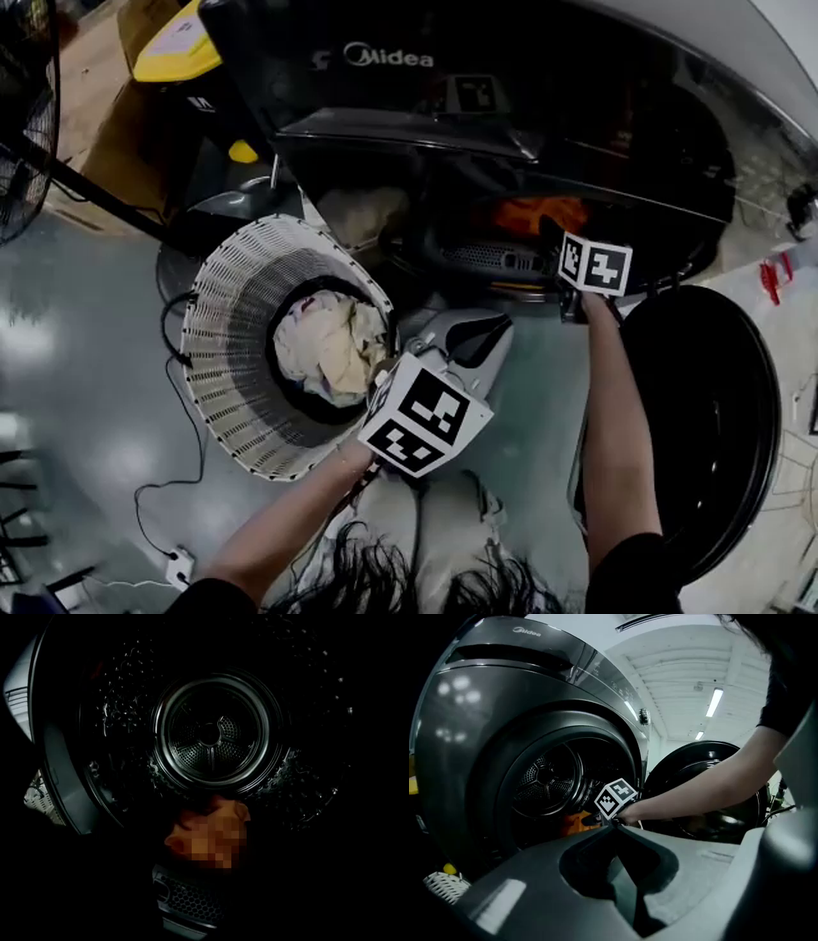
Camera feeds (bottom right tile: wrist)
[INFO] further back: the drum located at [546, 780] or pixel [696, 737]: Pixel [696, 737]
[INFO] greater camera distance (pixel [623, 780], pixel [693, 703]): Pixel [693, 703]
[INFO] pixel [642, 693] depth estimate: 71 inches
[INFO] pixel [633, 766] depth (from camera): 12 inches
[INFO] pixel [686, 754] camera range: 10 inches
